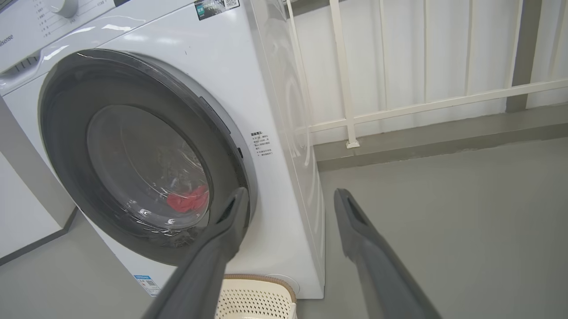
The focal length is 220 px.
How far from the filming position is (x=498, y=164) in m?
0.916

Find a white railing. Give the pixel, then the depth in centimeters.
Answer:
(400, 110), 119.7 centimeters

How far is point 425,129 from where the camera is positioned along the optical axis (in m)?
1.268

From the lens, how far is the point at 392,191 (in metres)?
0.958

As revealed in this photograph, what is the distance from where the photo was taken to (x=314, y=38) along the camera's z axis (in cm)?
119.1

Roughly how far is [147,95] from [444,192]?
1.038 metres

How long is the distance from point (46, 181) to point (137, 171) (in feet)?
5.661

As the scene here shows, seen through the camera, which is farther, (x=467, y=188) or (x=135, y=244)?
(x=467, y=188)

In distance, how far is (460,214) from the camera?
74.2 cm

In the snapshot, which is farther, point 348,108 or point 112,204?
point 348,108

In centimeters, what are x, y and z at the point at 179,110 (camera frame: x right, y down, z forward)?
(-16.0, -10.4, 34.8)

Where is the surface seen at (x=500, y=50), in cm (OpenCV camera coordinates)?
(114.4, -65.4, 105.3)

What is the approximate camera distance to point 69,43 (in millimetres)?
372

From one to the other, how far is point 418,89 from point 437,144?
0.354 m

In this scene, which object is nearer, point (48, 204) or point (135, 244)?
point (135, 244)

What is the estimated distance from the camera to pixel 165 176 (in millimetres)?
567

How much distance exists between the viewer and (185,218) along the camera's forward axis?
0.564 metres

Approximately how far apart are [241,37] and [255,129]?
0.139m
